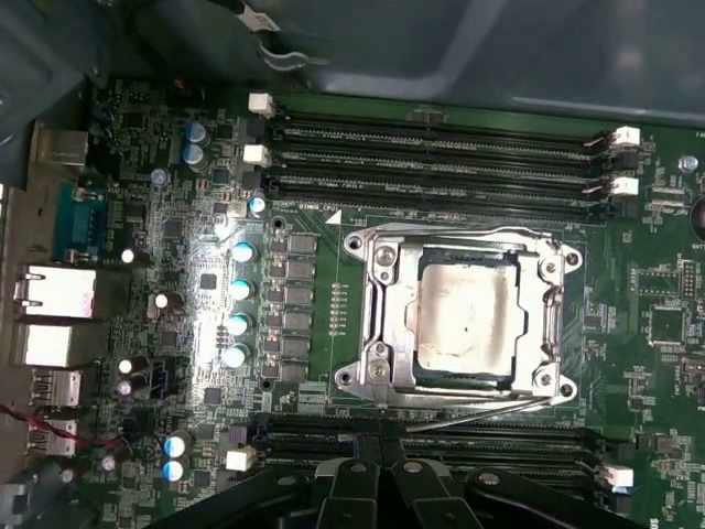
- Please determine how far apart the point at column 629, row 206 and the point at column 288, row 370 are. Measure in cm.
= 15.2
- Find the distance between the point at column 72, row 202 and the camera. Measure in cm.
= 17.0
- How far back from the lens is the point at column 539, row 369 (cm)?
= 18.1
- distance from camera to the point at column 368, row 496 (cm)?
= 9.4
